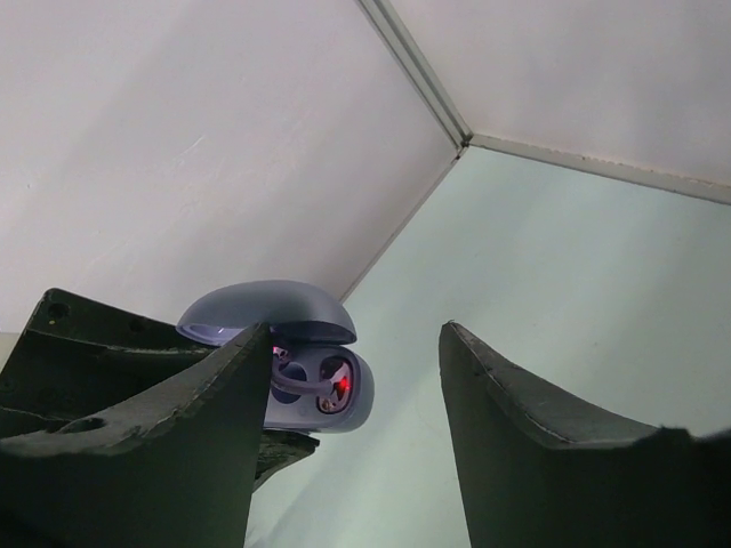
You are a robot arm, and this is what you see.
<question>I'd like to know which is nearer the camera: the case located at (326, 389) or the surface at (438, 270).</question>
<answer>the case located at (326, 389)</answer>
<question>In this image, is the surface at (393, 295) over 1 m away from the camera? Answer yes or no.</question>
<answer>no</answer>
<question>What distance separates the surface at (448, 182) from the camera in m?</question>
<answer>0.838 m</answer>
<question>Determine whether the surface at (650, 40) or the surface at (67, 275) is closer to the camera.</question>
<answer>the surface at (650, 40)</answer>
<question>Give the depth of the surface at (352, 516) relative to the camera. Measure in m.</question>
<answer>0.604 m</answer>
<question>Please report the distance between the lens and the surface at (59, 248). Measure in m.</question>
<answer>0.631 m</answer>
